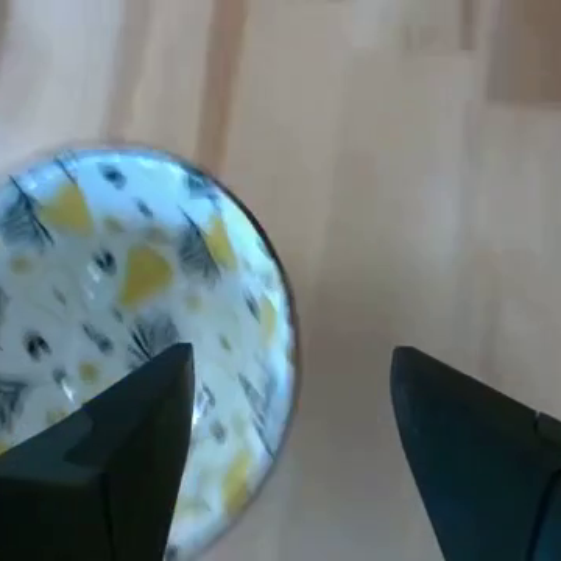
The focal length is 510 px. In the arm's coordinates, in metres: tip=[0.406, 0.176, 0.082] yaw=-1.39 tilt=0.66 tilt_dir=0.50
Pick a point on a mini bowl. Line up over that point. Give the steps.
Mini bowl: pixel (91, 337)
Going straight down, the gripper lands at: (333, 394)
Offset right in the picture ≈ -0.085 m
Offset up in the picture ≈ 0.021 m
Picture right, in the arm's axes = (cos(yaw), sin(yaw)) = (cos(-1.39), sin(-1.39)) = (0.180, -0.984)
Picture up, in the arm's axes = (-sin(yaw), cos(yaw)) = (0.984, 0.180)
Move = offset right × picture right + offset up × picture up = -0.085 × (0.180, -0.984) + 0.021 × (0.984, 0.180) = (0.005, 0.087) m
Goal = tip + move = (0.406, 0.176) + (0.005, 0.087) = (0.411, 0.263) m
Distance to move = √(0.005² + 0.087²) = 0.087 m
Lined up before moving (within 0.02 m)? 0.087 ≥ 0.02, so no
